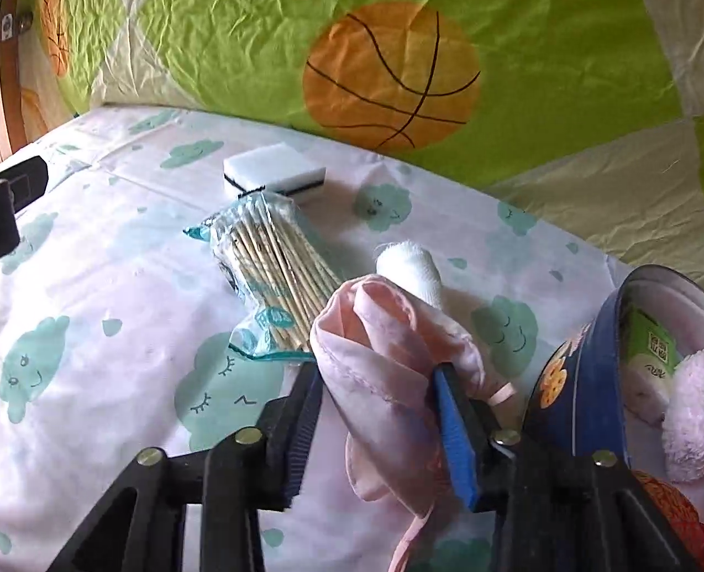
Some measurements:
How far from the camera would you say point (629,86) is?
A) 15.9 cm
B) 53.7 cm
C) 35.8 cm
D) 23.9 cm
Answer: A
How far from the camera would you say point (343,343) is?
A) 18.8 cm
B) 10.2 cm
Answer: B
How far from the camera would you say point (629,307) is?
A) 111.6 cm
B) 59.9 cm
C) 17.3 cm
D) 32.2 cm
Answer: C
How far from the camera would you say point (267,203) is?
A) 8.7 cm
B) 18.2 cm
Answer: B
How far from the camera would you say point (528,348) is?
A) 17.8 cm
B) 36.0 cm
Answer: A
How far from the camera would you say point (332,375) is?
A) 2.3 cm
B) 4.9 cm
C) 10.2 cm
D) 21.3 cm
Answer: C
